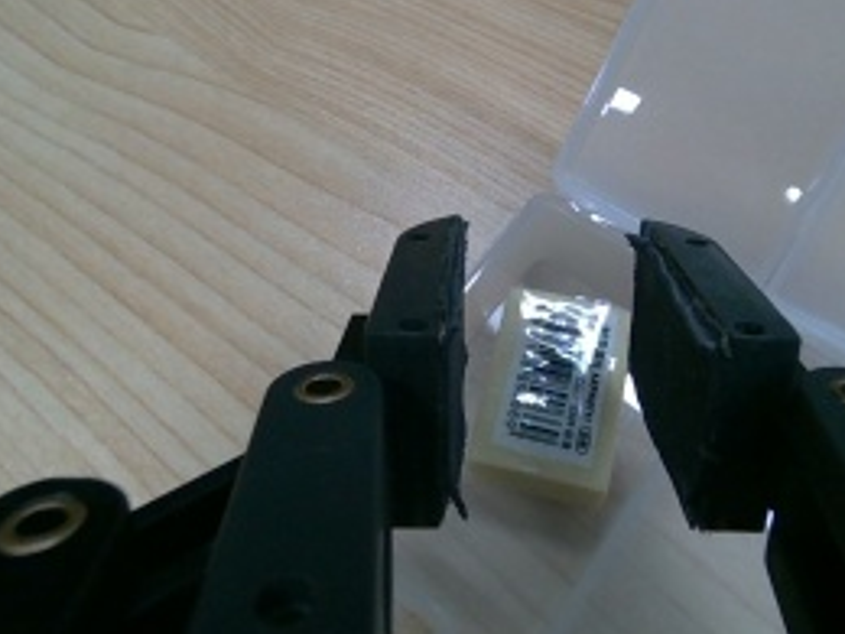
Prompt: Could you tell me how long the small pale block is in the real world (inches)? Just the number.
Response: 1.0

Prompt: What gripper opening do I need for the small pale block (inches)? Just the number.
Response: 0.7

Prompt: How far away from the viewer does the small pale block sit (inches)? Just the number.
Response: 3.7

